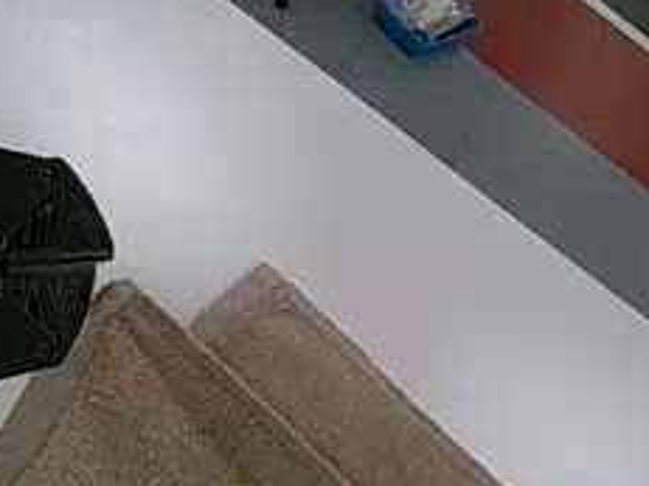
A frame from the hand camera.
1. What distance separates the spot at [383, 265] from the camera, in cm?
36.0 cm
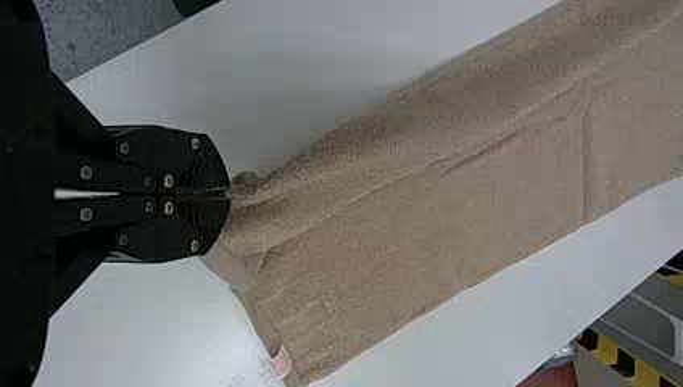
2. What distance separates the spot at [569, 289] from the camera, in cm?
49.0 cm
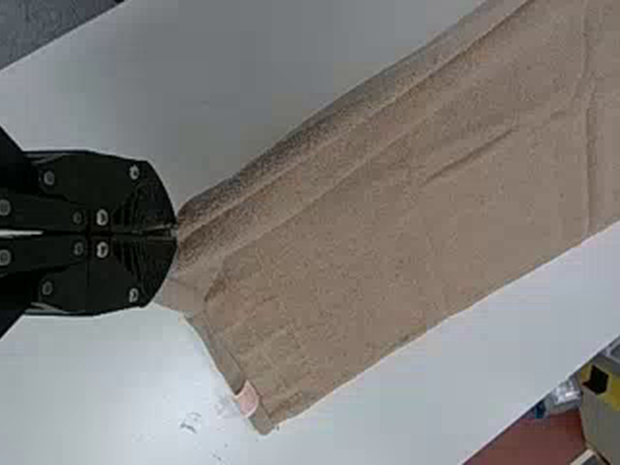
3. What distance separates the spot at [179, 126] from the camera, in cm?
28.6 cm
